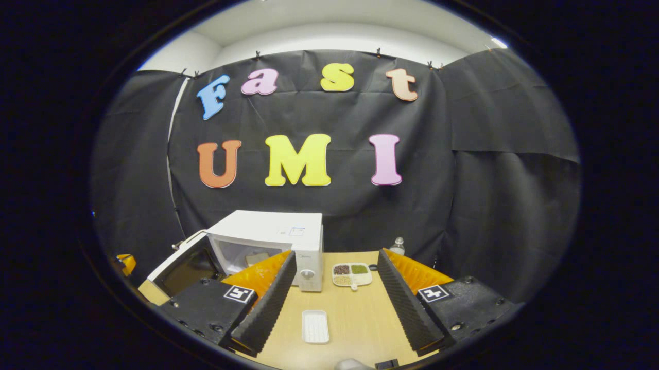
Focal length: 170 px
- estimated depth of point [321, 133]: 83 centimetres
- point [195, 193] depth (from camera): 76 centimetres
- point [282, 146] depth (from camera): 83 centimetres
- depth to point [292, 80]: 74 centimetres
